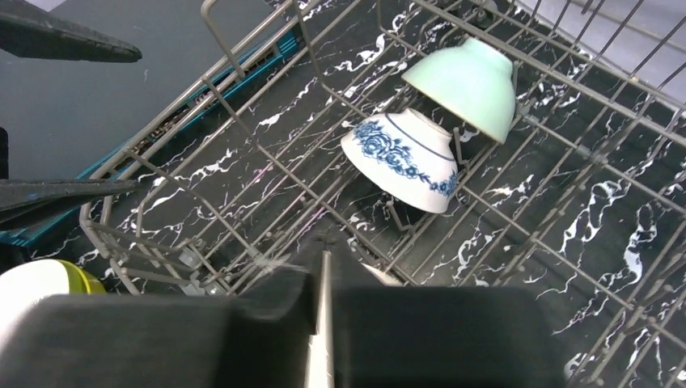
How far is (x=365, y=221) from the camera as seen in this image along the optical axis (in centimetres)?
40.1

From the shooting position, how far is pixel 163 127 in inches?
17.51

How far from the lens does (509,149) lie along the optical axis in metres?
0.41

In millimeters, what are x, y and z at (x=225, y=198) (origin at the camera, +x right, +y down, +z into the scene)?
(-146, 1, 432)

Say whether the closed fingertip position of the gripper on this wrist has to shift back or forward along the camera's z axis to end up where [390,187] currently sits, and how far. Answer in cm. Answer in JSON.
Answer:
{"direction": "forward", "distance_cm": 13.2}

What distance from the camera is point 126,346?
0.03m

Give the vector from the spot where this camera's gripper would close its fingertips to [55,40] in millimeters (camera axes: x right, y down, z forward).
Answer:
(-144, -100, 33)

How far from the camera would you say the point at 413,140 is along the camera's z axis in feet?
0.94

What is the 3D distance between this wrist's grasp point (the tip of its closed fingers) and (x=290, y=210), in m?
0.27

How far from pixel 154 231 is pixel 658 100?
616mm

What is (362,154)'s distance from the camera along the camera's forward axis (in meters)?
0.29

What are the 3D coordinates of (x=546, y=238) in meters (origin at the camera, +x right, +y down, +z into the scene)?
(0.215, 0.044, 0.370)

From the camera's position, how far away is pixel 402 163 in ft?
0.92

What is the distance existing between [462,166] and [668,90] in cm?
22.7

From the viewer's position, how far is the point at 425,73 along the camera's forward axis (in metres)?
0.32

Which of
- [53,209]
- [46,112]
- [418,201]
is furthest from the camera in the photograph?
[46,112]

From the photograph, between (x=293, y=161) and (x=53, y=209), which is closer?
(x=53, y=209)

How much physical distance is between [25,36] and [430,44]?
423 millimetres

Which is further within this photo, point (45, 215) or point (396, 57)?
point (396, 57)

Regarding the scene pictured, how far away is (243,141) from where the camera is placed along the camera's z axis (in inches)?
17.95

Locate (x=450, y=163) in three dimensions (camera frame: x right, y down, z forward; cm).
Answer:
(9.1, -2.9, 29.8)

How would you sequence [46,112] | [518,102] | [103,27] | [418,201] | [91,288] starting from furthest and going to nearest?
[103,27] → [46,112] → [518,102] → [91,288] → [418,201]

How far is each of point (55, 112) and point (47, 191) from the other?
0.39 meters

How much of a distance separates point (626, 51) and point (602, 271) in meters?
0.24

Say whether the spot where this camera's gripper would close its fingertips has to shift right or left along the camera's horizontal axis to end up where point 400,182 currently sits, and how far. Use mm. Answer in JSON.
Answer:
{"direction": "right", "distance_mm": 53}

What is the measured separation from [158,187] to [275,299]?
0.42 m

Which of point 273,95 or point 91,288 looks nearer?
point 91,288
